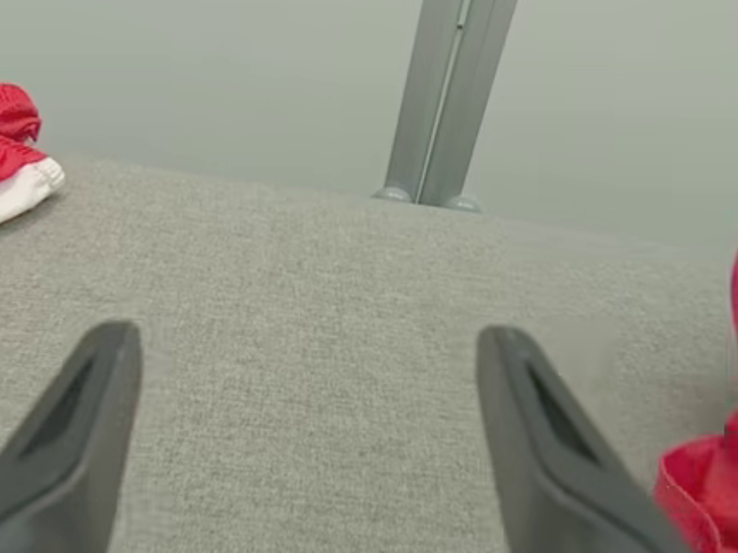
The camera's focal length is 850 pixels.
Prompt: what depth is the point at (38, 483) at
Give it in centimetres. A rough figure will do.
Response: 7 centimetres.

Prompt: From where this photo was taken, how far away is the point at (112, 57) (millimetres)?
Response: 709 millimetres.

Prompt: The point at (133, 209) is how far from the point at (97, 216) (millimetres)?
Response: 20 millimetres.

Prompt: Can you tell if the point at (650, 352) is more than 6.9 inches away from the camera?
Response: Yes.

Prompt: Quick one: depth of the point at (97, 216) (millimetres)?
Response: 372 millimetres.

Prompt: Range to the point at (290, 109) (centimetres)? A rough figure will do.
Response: 74 centimetres.

